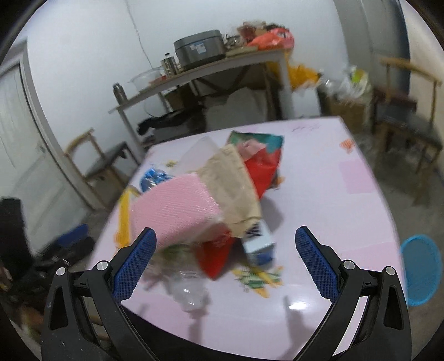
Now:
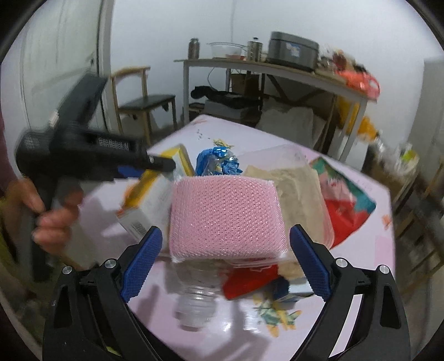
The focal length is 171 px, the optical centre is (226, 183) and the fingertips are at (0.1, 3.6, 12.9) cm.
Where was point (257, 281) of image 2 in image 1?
[225, 253]
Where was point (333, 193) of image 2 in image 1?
[249, 152]
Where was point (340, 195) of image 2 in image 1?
[254, 150]
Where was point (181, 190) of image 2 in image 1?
[133, 213]
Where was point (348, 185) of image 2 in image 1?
[257, 138]
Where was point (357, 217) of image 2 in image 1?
[273, 157]
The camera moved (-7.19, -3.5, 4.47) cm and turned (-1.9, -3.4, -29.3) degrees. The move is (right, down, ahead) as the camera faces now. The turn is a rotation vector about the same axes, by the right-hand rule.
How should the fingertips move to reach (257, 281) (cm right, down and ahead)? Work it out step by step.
In image 1: (225, 253)
Lens distortion: too large to triangulate
Estimated depth ≈ 17.0 cm
Right of the camera ≈ 3.5 cm
Down from the camera ≈ 11.3 cm
Offset = (right, down, depth) - fingertips = (3.5, 11.3, 17.0) - (0.1, 3.6, 12.9) = (3.4, 7.7, 4.1) cm
Between the fingers? no
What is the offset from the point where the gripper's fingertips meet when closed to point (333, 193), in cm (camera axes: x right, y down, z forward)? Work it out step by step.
In image 1: (249, 152)
Lens distortion: too large to triangulate
Estimated depth ≈ 19.0 cm
Right of the camera ≈ 13.8 cm
Down from the camera ≈ 1.4 cm
Offset = (right, down, depth) - fingertips = (13.8, 1.4, 19.0) - (0.1, 3.6, 12.9) = (13.7, -2.2, 6.1) cm
Between the fingers? no
